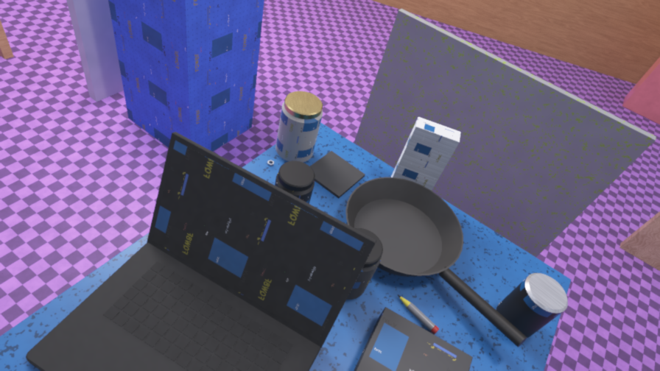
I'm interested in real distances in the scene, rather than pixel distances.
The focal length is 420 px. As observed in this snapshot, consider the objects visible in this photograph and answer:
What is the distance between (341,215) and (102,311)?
45.1cm

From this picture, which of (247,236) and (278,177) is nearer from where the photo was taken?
(247,236)

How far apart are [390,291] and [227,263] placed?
0.297 m

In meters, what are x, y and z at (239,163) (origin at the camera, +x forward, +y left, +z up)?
(2.046, 0.440, 0.109)

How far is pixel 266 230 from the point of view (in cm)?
63.0

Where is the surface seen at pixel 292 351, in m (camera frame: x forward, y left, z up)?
(0.648, 0.057, -0.254)

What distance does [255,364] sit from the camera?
0.624 meters

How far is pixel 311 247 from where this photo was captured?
612 millimetres

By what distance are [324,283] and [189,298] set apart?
0.221m

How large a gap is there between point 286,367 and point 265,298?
0.352 ft

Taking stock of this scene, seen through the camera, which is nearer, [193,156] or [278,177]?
[193,156]

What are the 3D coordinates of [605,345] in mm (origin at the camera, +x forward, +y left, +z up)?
(1780, -1160, -674)

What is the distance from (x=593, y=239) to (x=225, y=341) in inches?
86.34

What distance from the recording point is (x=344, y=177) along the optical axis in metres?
0.933

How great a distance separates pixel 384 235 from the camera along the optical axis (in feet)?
2.791

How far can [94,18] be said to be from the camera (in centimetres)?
186.9

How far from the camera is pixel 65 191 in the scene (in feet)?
5.696

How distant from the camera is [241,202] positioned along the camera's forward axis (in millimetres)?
629

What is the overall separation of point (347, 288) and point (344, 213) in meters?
0.275

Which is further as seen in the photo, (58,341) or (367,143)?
(367,143)

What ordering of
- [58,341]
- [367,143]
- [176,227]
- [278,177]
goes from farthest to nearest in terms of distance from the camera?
[367,143] → [278,177] → [176,227] → [58,341]

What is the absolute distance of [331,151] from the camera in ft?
3.226

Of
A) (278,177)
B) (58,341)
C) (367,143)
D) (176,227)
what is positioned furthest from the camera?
(367,143)
